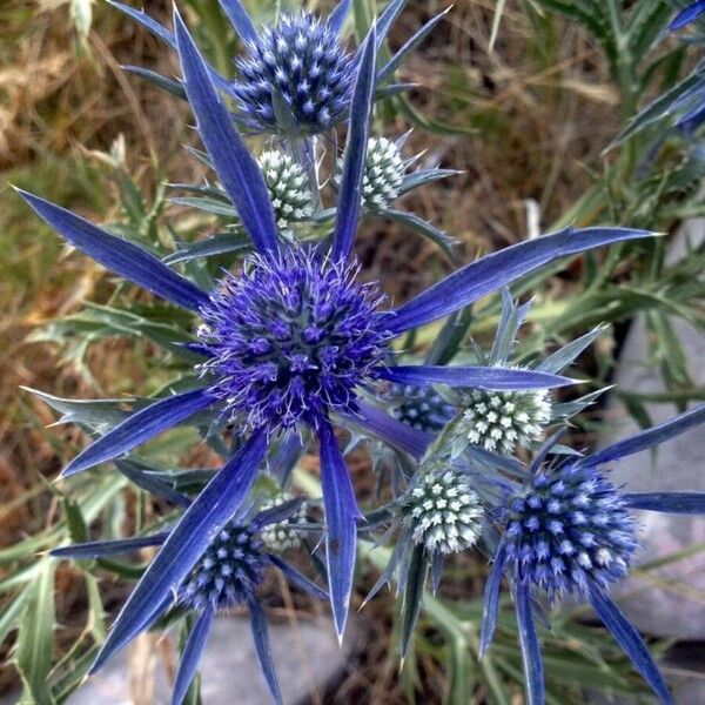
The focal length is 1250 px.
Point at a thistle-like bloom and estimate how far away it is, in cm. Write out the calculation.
Position in the image: (290, 342)
Opposite edges: (102, 662), (375, 37)
Apparent size = sqrt((375 - 102)**2 + (662 - 37)**2) = 682 px
Actual size ~ 6.8 cm
Depth = focal length * actual size / apparent size = 1250 * 6.8 / 682 = 12.5 cm
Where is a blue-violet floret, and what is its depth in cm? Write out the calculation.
Position in the image: (291, 340)
Opposite edges: (209, 389), (378, 293)
Apparent size = sqrt((378 - 209)**2 + (389 - 293)**2) = 194 px
Actual size ~ 2.0 cm
Depth = focal length * actual size / apparent size = 1250 * 2.0 / 194 = 12.9 cm
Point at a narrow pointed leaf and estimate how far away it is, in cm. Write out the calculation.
Position in the image: (503, 273)
Opposite edges: (388, 324), (646, 230)
Apparent size = sqrt((646 - 388)**2 + (324 - 230)**2) = 275 px
Actual size ~ 2.7 cm
Depth = focal length * actual size / apparent size = 1250 * 2.7 / 275 = 12.3 cm
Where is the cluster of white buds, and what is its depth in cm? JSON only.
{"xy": [504, 418], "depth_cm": 12.8}
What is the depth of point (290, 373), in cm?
12.6
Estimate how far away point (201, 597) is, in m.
0.136
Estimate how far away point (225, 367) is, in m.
0.125
